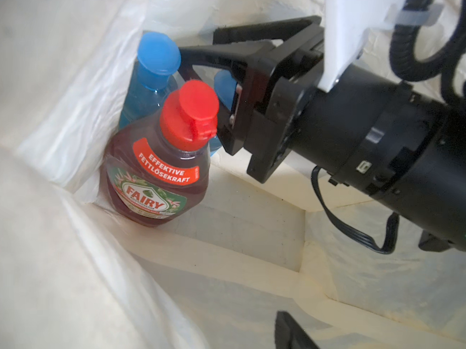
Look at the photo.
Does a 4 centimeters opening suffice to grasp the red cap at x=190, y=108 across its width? Yes
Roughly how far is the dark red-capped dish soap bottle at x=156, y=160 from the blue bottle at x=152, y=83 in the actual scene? Around 6.2 centimeters
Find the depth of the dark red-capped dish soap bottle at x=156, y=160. Around 14.5 centimeters
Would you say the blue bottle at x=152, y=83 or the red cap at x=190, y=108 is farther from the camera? The blue bottle
